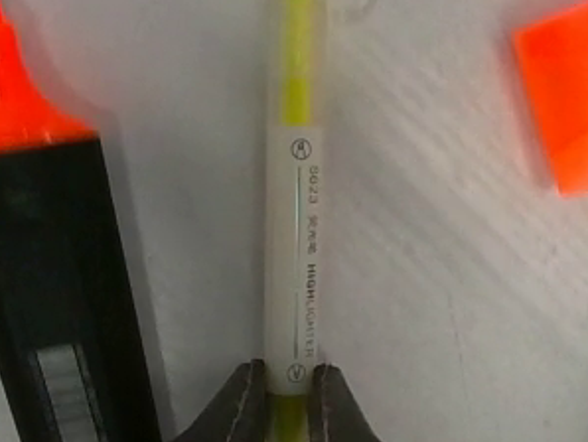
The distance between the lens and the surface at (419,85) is 144 millimeters.
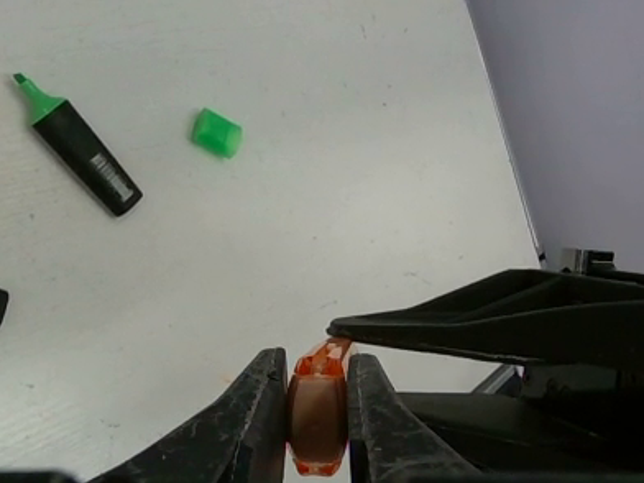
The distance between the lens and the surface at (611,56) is 710 millimeters.
